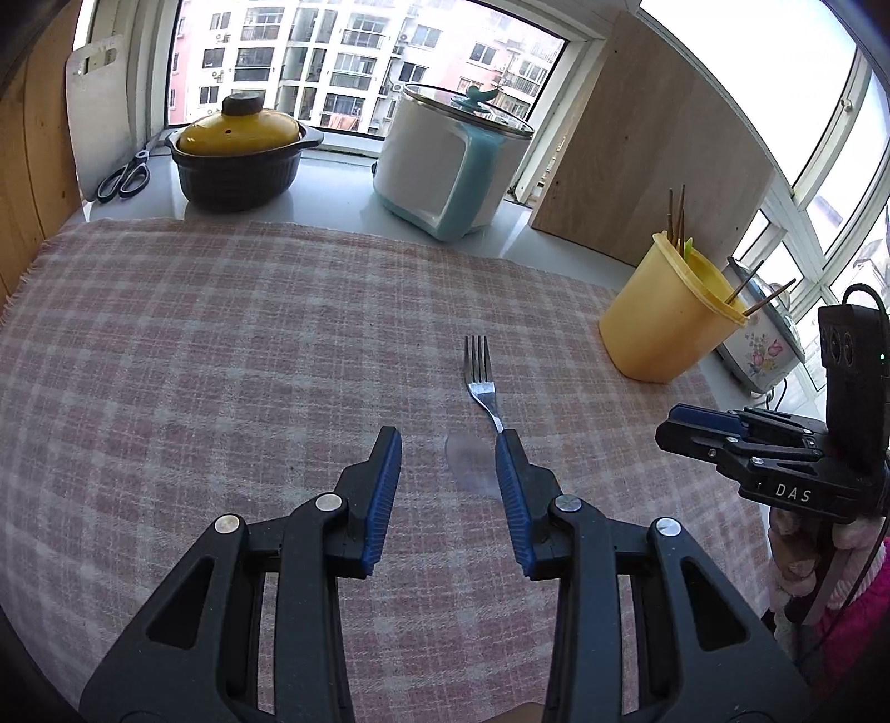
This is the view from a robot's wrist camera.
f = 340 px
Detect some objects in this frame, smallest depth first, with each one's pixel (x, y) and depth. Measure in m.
- yellow plastic container: [672, 312], 0.274 m
- silver fork: [478, 372], 0.275 m
- black pot: [246, 182], 0.275 m
- white electric pot: [446, 164], 0.311 m
- wooden board: [650, 124], 0.379 m

